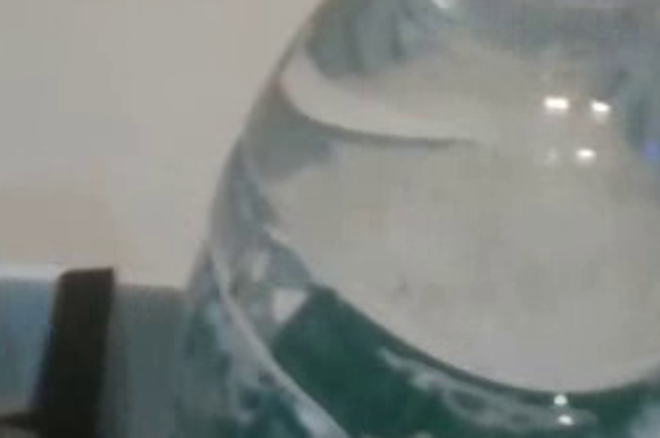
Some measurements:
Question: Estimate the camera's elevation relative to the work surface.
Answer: The camera is at 246 millimeters.

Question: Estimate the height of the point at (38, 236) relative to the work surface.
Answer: Its height is 0 millimeters.

